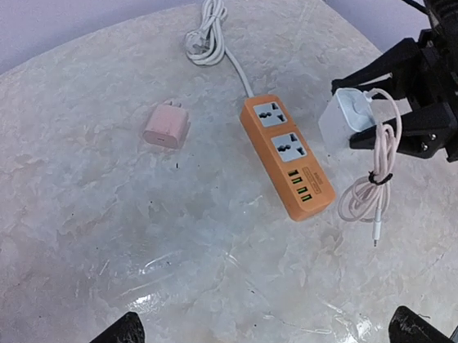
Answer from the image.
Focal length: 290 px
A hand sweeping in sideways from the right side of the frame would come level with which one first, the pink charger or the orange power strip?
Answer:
the orange power strip
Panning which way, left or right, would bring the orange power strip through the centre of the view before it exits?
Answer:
right
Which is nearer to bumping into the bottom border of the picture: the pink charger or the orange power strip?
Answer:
the orange power strip
